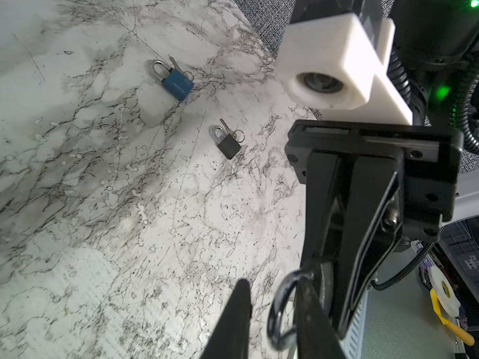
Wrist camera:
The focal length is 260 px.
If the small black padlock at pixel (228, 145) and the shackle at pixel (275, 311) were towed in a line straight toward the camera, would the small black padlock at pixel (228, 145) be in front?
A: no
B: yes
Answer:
A
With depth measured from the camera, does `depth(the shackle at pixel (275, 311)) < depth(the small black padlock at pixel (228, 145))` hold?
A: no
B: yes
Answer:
B
